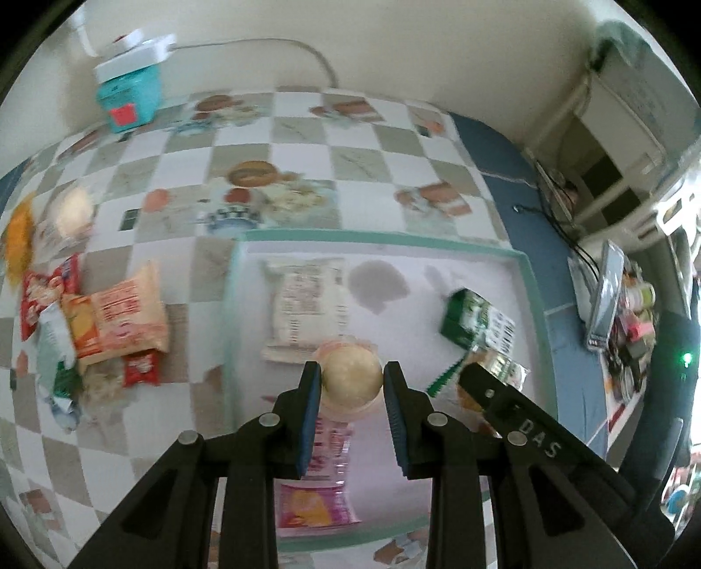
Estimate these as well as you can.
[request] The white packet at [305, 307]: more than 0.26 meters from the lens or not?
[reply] Nope.
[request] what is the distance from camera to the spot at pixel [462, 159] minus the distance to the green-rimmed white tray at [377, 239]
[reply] 0.116 meters.
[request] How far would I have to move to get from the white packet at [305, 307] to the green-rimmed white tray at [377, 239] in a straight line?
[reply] 0.084 meters.
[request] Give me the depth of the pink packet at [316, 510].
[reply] 0.127 meters.
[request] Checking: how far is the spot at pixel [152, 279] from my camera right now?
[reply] 0.154 meters.
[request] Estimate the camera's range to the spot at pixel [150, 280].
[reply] 0.153 meters.
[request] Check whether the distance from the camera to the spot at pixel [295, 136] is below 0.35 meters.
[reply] Yep.
